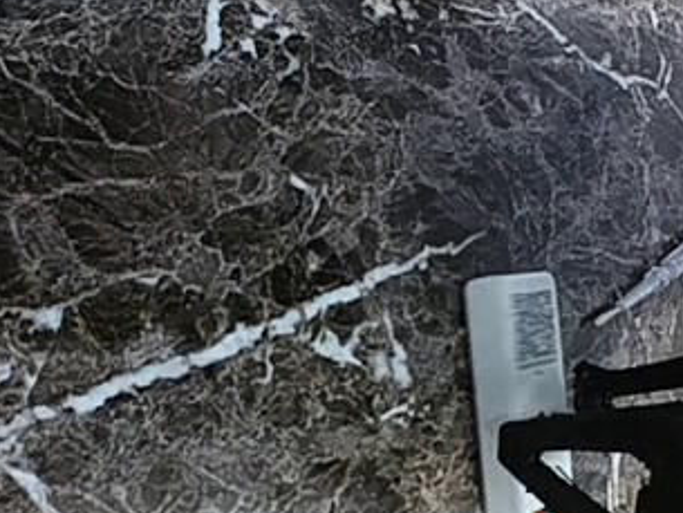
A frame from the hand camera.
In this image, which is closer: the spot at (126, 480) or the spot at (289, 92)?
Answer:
spot at (126, 480)
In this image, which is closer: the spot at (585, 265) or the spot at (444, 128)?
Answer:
spot at (444, 128)
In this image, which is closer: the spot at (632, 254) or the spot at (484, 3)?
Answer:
spot at (484, 3)
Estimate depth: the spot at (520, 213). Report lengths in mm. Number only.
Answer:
320
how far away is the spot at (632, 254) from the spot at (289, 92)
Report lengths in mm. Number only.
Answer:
209
